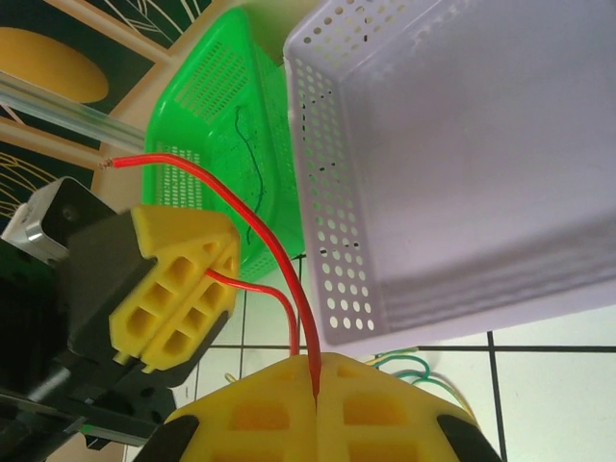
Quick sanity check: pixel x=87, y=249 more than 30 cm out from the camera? no
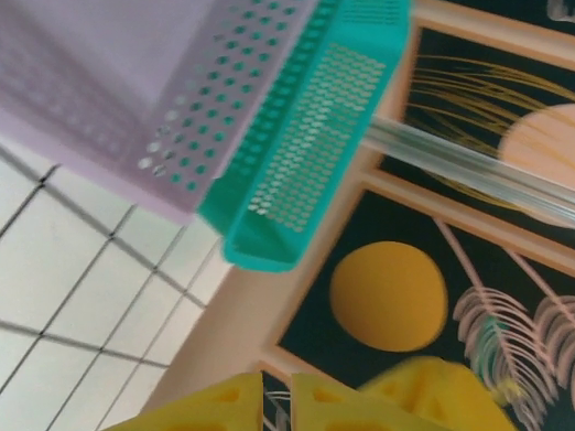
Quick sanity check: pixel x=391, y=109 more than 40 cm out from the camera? yes
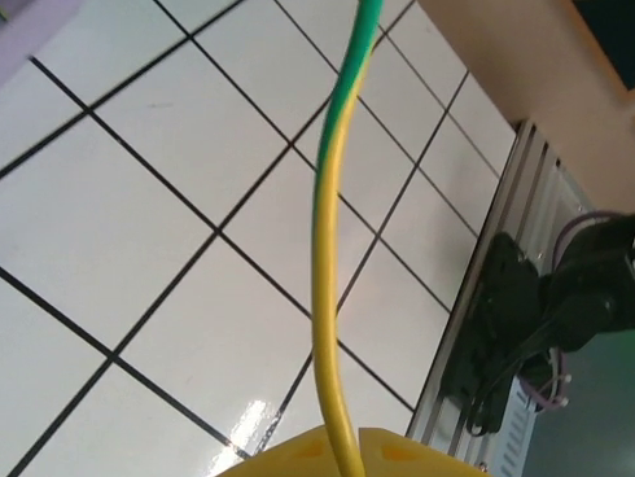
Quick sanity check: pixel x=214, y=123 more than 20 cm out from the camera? yes
